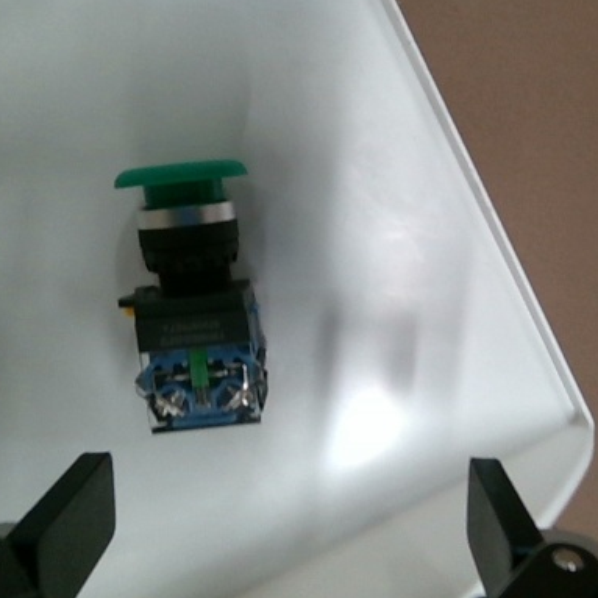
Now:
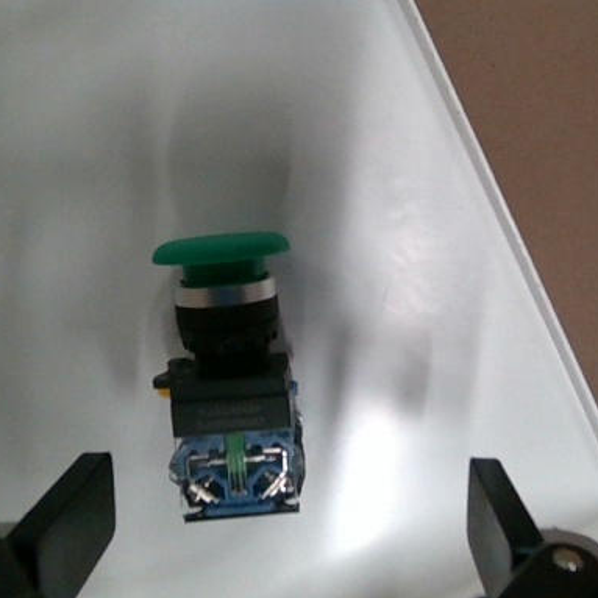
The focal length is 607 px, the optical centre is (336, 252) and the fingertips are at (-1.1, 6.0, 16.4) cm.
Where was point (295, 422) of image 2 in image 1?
[259, 342]
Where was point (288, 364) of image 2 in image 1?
[249, 287]
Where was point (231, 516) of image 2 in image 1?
[196, 427]
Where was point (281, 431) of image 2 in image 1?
[241, 346]
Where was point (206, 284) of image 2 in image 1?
[166, 206]
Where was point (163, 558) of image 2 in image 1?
[133, 469]
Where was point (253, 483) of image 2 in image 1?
[216, 396]
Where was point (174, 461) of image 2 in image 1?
[140, 376]
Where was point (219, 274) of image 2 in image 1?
[178, 195]
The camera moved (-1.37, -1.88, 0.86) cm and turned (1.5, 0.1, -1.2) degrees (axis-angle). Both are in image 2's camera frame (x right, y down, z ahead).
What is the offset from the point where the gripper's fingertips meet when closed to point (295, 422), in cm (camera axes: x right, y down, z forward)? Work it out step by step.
In image 1: (259, 342)
Lens distortion: small
Without the rotation = (259, 342) rotated by (-1.5, -0.1, 1.2) degrees = (256, 357)
Shift in y = 357 - 422 = -65 px
Pixels from centre = 357 - 252 = 105 px
Depth = (focal length × move down - pixels from centre × move ahead) / shift = (607 × (-1.88) - 105 × 0.86) / (-65) = (-1141.16 - 90.3) / (-65) = -1231.46 / (-65) = 18.9 cm
Right of the camera = (x - centre x) × depth / focal length = (295 - 336) × 18.9 / 607 = -1.3 cm
Down from the camera = (y - centre y) × depth / focal length = (422 - 252) × 18.9 / 607 = 5.3 cm
Offset = (right, down, depth) - fingertips = (-1.3, 5.3, 18.9) - (-1.1, 6.0, 16.4) = (-0.2, -0.7, 2.5) cm
Is that point where the fingertips would close? no
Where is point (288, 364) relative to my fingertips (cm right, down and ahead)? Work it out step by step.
In image 1: (249, 287)
Lens distortion: small
Without the rotation = (249, 287) rotated by (-1.5, -0.1, 1.2) degrees = (247, 301)
Shift in y = 301 - 364 = -63 px
Pixels from centre = 301 - 252 = 49 px
Depth = (focal length × move down - pixels from centre × move ahead) / shift = (607 × (-1.88) - 49 × 0.86) / (-63) = (-1141.16 - 42.14) / (-63) = -1183.3 / (-63) = 18.8 cm
Right of the camera = (x - centre x) × depth / focal length = (288 - 336) × 18.8 / 607 = -1.5 cm
Down from the camera = (y - centre y) × depth / focal length = (364 - 252) × 18.8 / 607 = 3.5 cm
Offset = (right, down, depth) - fingertips = (-1.5, 3.5, 18.8) - (-1.1, 6.0, 16.4) = (-0.4, -2.5, 2.4) cm
Is that point where the fingertips would close? no
